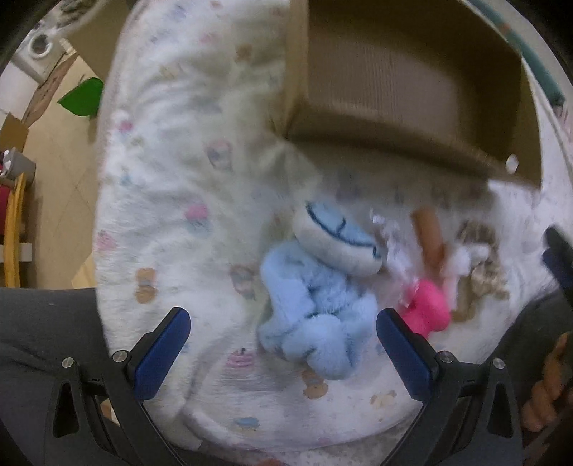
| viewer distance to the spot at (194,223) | 156mm |
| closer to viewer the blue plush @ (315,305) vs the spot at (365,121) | The spot at (365,121) |
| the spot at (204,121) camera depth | 153mm |
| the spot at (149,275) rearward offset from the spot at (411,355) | 79mm |
